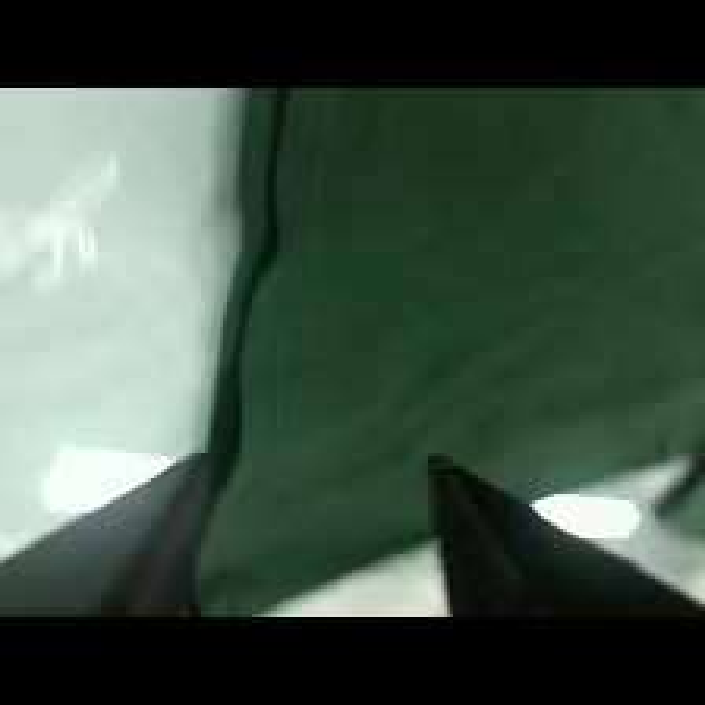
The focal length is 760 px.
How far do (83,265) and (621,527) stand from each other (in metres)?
0.423

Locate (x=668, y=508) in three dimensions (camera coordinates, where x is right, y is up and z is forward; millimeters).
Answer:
(245, -104, 545)

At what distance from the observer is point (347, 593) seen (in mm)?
364

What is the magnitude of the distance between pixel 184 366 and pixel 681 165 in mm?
249

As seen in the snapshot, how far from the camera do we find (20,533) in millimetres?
243

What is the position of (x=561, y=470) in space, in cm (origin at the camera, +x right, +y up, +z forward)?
(13.1, -6.0, 42.6)

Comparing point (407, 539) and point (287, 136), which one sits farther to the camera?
point (407, 539)

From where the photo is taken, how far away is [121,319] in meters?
0.230

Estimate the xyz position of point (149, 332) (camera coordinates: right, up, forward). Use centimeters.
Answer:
(-5.6, 1.0, 23.7)

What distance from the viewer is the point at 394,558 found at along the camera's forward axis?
0.374 m

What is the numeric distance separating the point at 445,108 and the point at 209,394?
0.418 ft

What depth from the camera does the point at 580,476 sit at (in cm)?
44.2

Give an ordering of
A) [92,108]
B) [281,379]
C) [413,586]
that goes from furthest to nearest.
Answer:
[413,586] > [281,379] > [92,108]

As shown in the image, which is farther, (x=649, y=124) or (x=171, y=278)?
(x=649, y=124)

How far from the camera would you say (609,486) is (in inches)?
18.56

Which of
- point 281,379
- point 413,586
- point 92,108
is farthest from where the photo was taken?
point 413,586

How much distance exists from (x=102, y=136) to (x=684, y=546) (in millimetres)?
567

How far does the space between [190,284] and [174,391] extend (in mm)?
38

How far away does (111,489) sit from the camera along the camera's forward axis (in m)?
0.256

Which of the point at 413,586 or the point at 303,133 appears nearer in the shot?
the point at 303,133

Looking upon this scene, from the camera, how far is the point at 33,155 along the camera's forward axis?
0.195m

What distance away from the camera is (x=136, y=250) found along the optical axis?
223 mm

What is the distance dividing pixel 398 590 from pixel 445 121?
0.774ft
